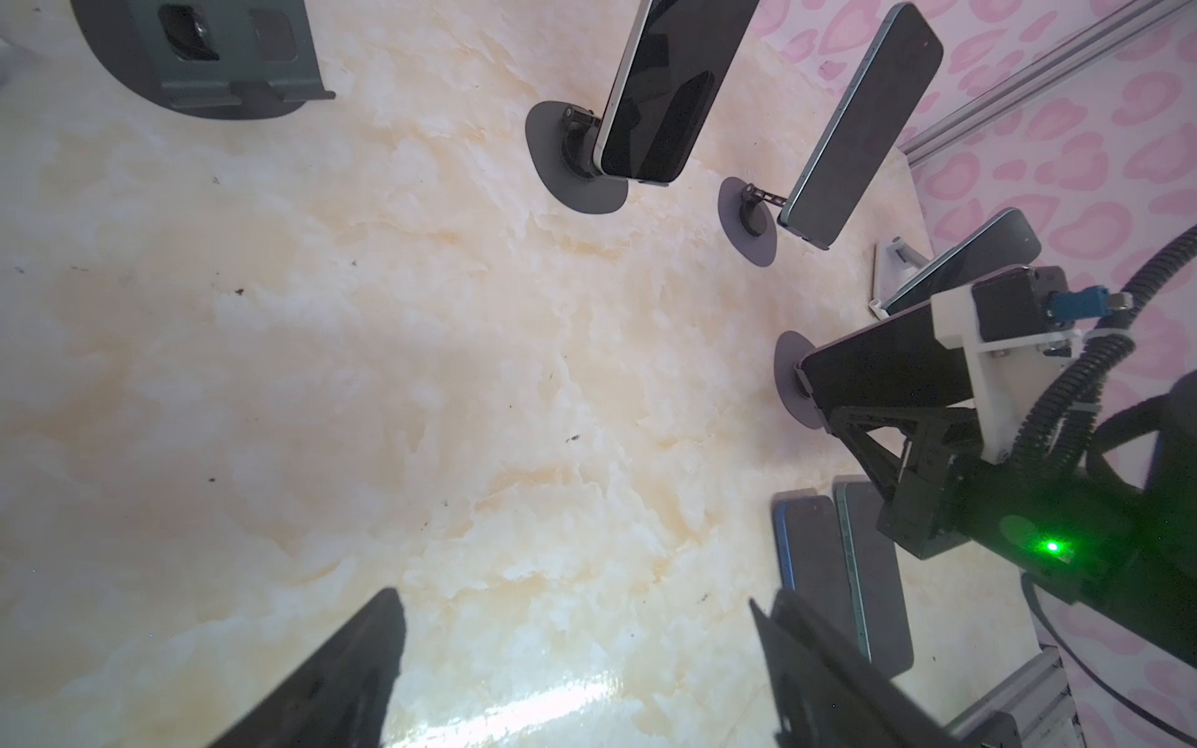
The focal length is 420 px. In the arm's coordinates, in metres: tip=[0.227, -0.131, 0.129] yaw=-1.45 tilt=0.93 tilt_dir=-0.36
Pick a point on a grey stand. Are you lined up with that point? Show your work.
Grey stand: pixel (792, 349)
Where the gripper would land if it went straight down: (437, 569)
Error right in the image ~ 0.304 m
Error up in the image ~ 0.162 m
Image right, in the arm's axes = (cos(yaw), sin(yaw)) = (cos(-1.45), sin(-1.45)) = (0.121, -0.993)
Image up, in the arm's axes = (-sin(yaw), cos(yaw)) = (0.993, 0.121)
Move = error right * image right + error up * image up = 0.304 * (0.121, -0.993) + 0.162 * (0.993, 0.121) = (0.198, -0.282) m
Target = tip + move = (0.227, -0.131) + (0.198, -0.282) = (0.425, -0.413) m
Distance to move = sqrt(0.198**2 + (-0.282)**2) = 0.345 m
Lined up (within 0.02 m)? 0.345 >= 0.02, so no
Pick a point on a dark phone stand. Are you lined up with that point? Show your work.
Dark phone stand: pixel (558, 126)
Where the gripper would land if it went straight down: (437, 569)
Error right in the image ~ 0.054 m
Error up in the image ~ 0.269 m
Image right, in the arm's axes = (cos(yaw), sin(yaw)) = (cos(-1.45), sin(-1.45)) = (0.121, -0.993)
Image up, in the arm's axes = (-sin(yaw), cos(yaw)) = (0.993, 0.121)
Move = error right * image right + error up * image up = 0.054 * (0.121, -0.993) + 0.269 * (0.993, 0.121) = (0.274, -0.021) m
Target = tip + move = (0.227, -0.131) + (0.274, -0.021) = (0.501, -0.152) m
Distance to move = sqrt(0.274**2 + (-0.021)**2) = 0.275 m
Lined up (within 0.02 m)? 0.275 >= 0.02, so no
